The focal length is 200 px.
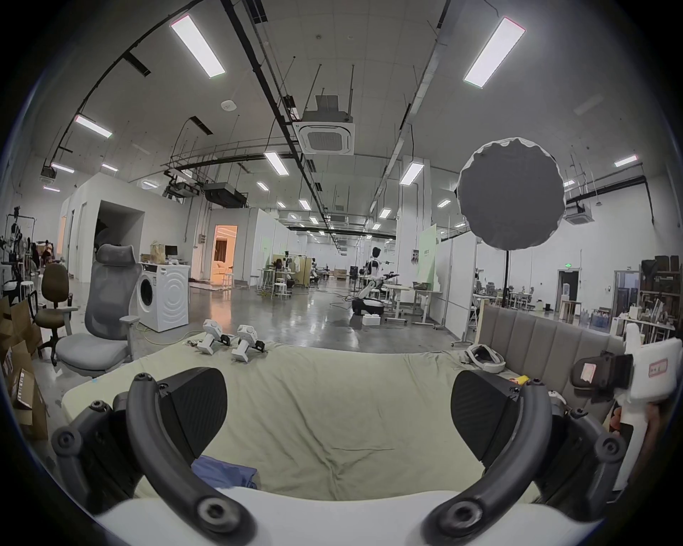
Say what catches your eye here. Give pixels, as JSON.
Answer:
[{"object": "blue shirt", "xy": [225, 474]}]

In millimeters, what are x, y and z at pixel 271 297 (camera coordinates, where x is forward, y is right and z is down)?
(5717, -2053, 691)

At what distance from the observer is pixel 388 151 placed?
603.5cm

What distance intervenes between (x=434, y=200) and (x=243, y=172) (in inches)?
291.65

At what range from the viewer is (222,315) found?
328.7 centimetres

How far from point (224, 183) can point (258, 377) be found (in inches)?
269.65

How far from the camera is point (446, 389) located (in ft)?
2.500

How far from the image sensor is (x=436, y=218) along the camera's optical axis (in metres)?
6.767

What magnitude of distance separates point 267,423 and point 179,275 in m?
2.514

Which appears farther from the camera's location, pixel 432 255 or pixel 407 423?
pixel 432 255

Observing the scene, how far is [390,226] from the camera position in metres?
7.725

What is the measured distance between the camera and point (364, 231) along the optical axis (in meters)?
7.829

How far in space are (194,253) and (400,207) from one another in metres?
7.661

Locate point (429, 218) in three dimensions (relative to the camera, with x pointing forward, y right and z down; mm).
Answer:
(6311, 2983, -1906)

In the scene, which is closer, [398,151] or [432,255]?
[432,255]

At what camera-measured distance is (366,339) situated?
3004 mm

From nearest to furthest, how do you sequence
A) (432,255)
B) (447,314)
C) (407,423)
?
(407,423)
(447,314)
(432,255)

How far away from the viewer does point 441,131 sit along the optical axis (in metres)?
4.306
